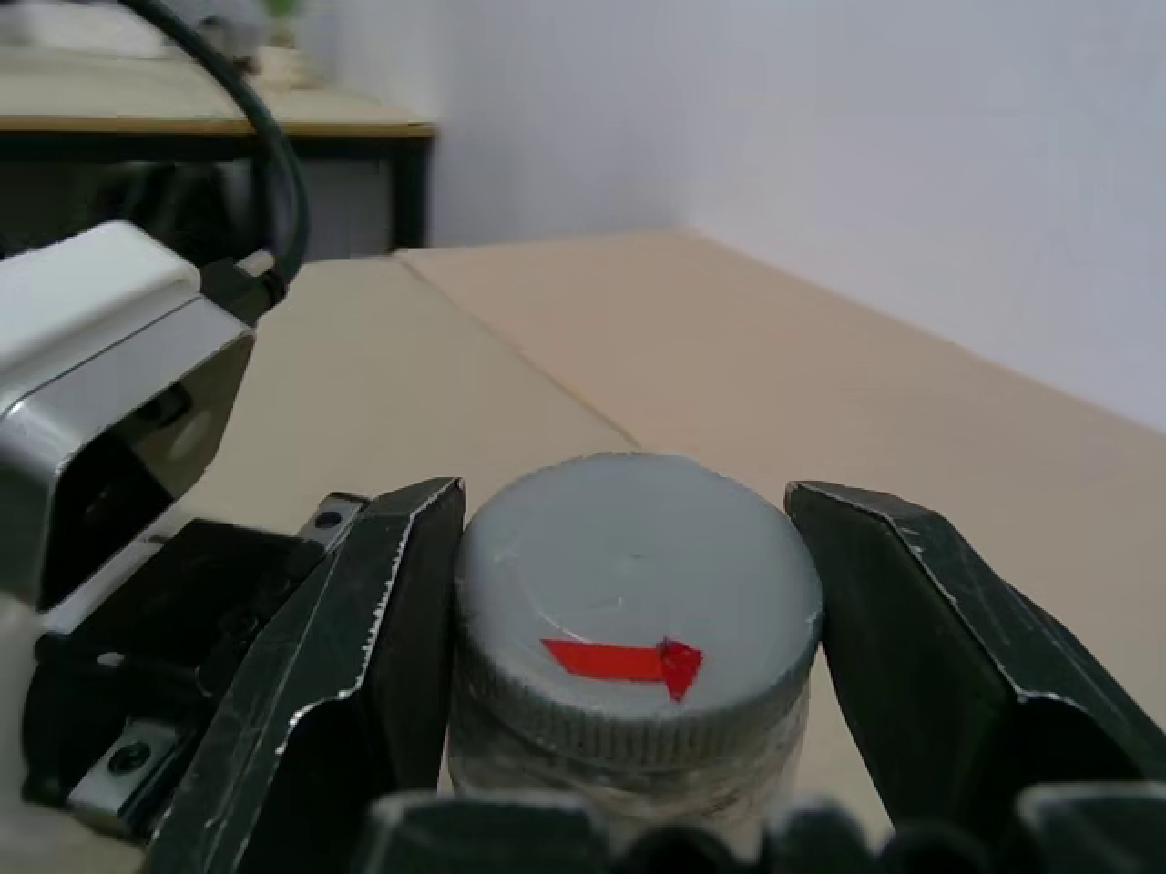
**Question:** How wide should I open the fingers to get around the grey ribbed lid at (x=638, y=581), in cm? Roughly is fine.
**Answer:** 4 cm

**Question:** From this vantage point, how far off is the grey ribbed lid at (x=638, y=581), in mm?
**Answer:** 84 mm

